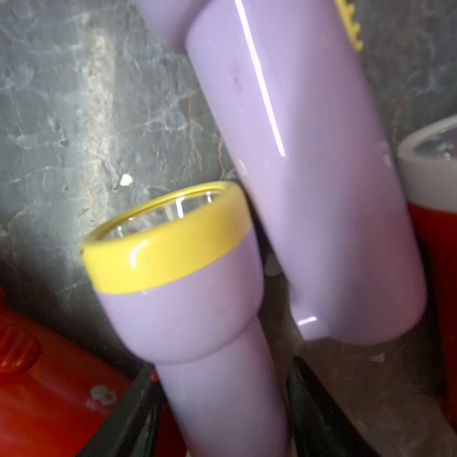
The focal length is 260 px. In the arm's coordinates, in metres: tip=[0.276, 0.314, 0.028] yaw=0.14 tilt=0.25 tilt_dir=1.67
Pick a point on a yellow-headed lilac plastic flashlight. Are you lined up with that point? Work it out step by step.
Yellow-headed lilac plastic flashlight: at (193, 317)
Spot straight below the gripper: (219, 370)
Gap right in the image ≈ -0.007 m
Gap up in the image ≈ 0.039 m
Image right, in the arm's axes = (cos(yaw), sin(yaw)) = (cos(0.14), sin(0.14)) = (0.990, 0.140)
Image up, in the arm's axes = (-sin(yaw), cos(yaw)) = (-0.140, 0.990)
Move = gap right · image right + gap up · image up = -0.007 · (0.990, 0.140) + 0.039 · (-0.140, 0.990) = (-0.012, 0.038) m
Goal = tip + move = (0.276, 0.314) + (-0.012, 0.038) = (0.264, 0.352) m
Distance to move = √((-0.012)² + 0.038²) = 0.040 m
Lined up (within 0.02 m)? 0.040 ≥ 0.02, so no
